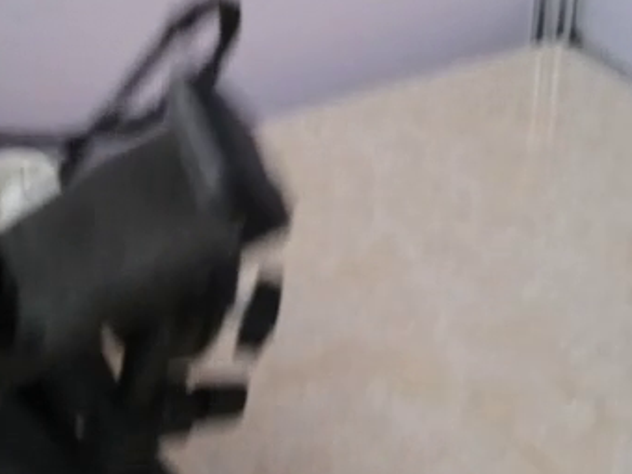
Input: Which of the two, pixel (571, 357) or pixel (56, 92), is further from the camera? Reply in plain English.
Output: Of the two, pixel (571, 357) and pixel (56, 92), the farther is pixel (56, 92).
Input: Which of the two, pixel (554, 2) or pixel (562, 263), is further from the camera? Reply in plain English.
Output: Of the two, pixel (554, 2) and pixel (562, 263), the farther is pixel (554, 2).
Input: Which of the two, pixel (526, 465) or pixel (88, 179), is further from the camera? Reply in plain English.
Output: Of the two, pixel (526, 465) and pixel (88, 179), the farther is pixel (526, 465).
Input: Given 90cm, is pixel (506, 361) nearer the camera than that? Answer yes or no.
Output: yes
